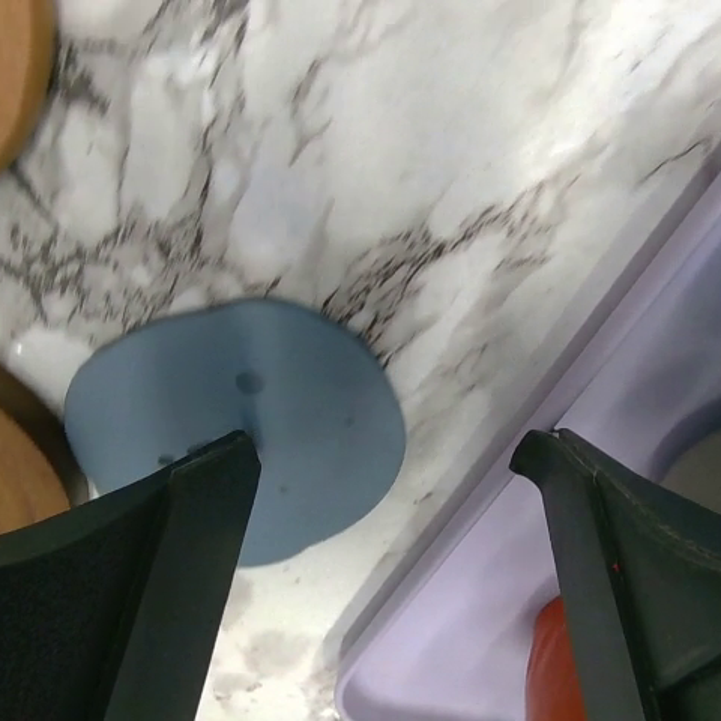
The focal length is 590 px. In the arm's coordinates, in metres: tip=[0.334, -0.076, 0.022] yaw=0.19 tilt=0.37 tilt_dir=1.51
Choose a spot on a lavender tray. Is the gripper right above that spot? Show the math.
Lavender tray: pixel (645, 376)
Going straight down, the gripper lands at: (394, 424)
Offset right in the image ~ 0.065 m
Offset up in the image ~ 0.012 m
Image right, in the arm's axes = (cos(yaw), sin(yaw)) = (cos(0.19), sin(0.19)) = (0.982, 0.189)
Image up, in the arm's axes = (-sin(yaw), cos(yaw)) = (-0.189, 0.982)
Move = offset right * image right + offset up * image up = 0.065 * (0.982, 0.189) + 0.012 * (-0.189, 0.982) = (0.062, 0.024) m
New position = tip + move = (0.334, -0.076) + (0.062, 0.024) = (0.396, -0.052) m
Length of the move = sqrt(0.062**2 + 0.024**2) = 0.066 m
Lined up (within 0.02 m)? 0.066 >= 0.02, so no
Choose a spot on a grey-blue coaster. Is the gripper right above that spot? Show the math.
Grey-blue coaster: pixel (262, 419)
Going straight down, the gripper lands at: (394, 424)
Offset right in the image ~ -0.034 m
Offset up in the image ~ 0.005 m
Image right, in the arm's axes = (cos(yaw), sin(yaw)) = (cos(0.19), sin(0.19)) = (0.982, 0.189)
Image up, in the arm's axes = (-sin(yaw), cos(yaw)) = (-0.189, 0.982)
Move = offset right * image right + offset up * image up = -0.034 * (0.982, 0.189) + 0.005 * (-0.189, 0.982) = (-0.034, -0.002) m
New position = tip + move = (0.334, -0.076) + (-0.034, -0.002) = (0.300, -0.078) m
Length of the move = sqrt((-0.034)**2 + (-0.002)**2) = 0.034 m
Lined up (within 0.02 m)? 0.034 >= 0.02, so no
